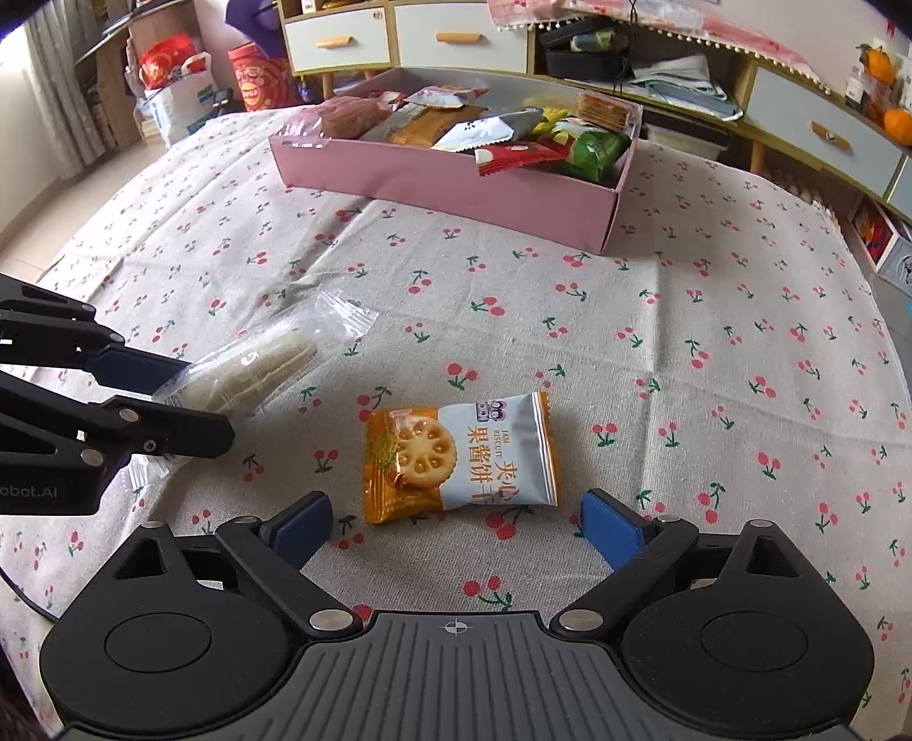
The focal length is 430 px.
(1) How long is the cracker pack at (428, 459) at its longest point, in cm? A rough figure will do.
Solution: 7 centimeters
(2) Depth-wise, the cracker pack at (428, 459) or the pink box at (562, 209): which comes first?
Solution: The cracker pack
